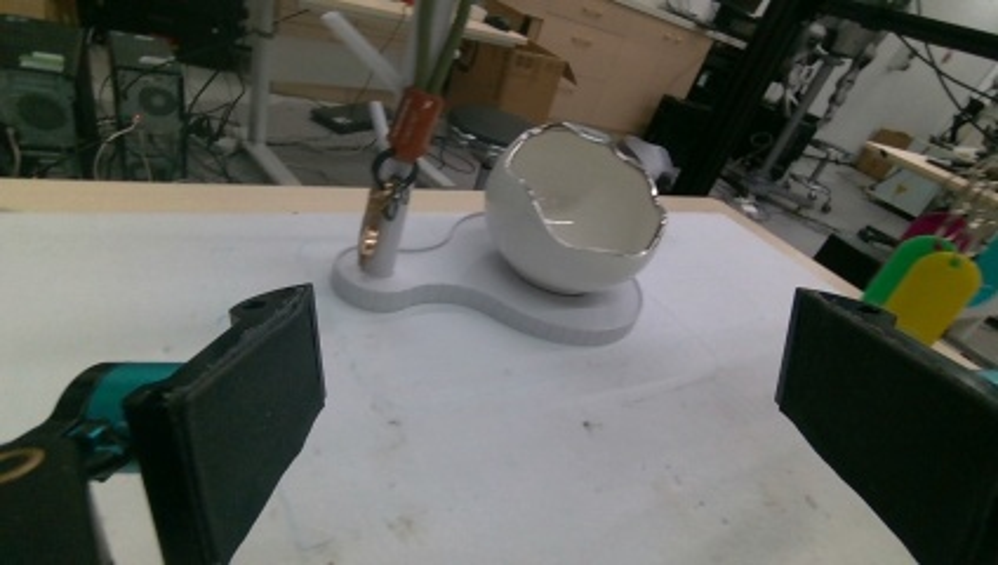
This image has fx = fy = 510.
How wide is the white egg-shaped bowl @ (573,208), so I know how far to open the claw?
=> roughly 12.6 cm
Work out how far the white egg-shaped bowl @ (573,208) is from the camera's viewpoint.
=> roughly 43.3 cm
